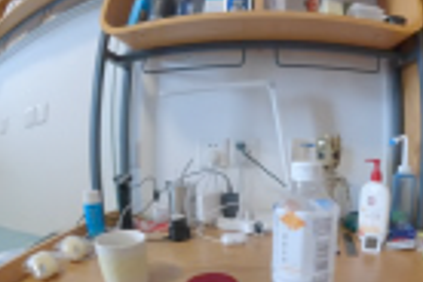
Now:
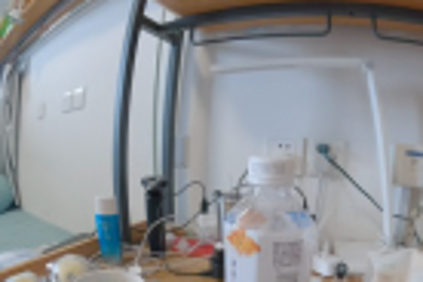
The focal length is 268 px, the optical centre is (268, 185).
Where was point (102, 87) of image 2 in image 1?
[63, 103]
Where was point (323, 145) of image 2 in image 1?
[240, 143]
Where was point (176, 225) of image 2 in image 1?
[134, 212]
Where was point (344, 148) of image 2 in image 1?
[256, 144]
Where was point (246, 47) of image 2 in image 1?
[182, 72]
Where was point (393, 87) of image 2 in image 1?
[292, 97]
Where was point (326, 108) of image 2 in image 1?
[241, 117]
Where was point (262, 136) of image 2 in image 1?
[195, 139]
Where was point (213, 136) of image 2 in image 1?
[159, 141]
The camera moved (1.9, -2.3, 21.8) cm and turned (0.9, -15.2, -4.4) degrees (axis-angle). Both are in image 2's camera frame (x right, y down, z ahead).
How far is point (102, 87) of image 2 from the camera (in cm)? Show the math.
Same point in image 1: (63, 103)
Lens distortion: too large to triangulate
Estimated depth ≈ 71.8 cm
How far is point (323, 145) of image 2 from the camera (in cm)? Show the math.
Same point in image 1: (240, 143)
Lens distortion: small
Corrected for the turn = (240, 143) rotated by (-0.9, 15.2, 4.4) degrees = (315, 148)
Shift in x = 315 − 323 = -8 px, too small to triangulate
Estimated depth ≈ 54.0 cm
